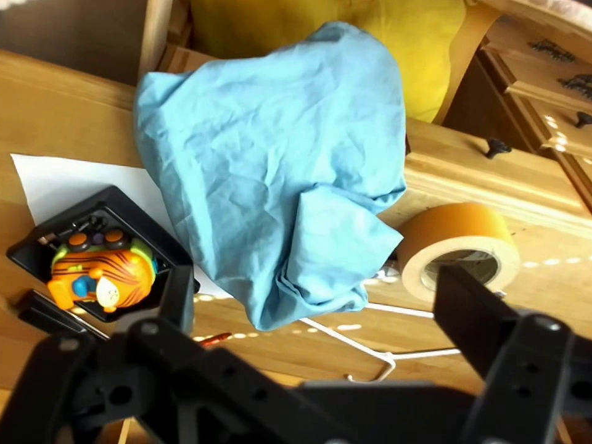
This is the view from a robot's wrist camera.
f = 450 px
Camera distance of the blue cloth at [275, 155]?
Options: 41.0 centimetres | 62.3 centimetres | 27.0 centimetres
41.0 centimetres
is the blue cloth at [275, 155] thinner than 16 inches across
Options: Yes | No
Yes
